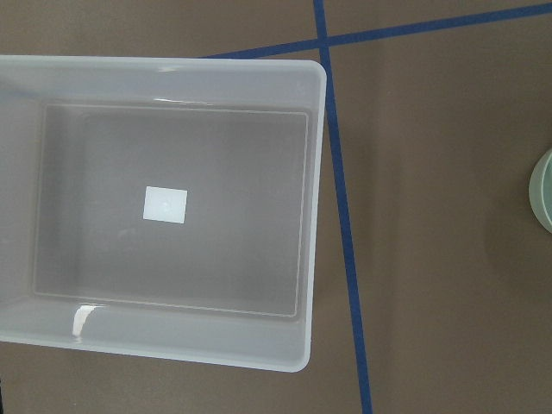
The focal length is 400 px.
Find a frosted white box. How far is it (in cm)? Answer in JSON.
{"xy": [172, 207], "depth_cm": 42.3}
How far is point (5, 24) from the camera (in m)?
0.45
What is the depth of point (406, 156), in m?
0.40
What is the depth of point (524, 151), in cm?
38.7
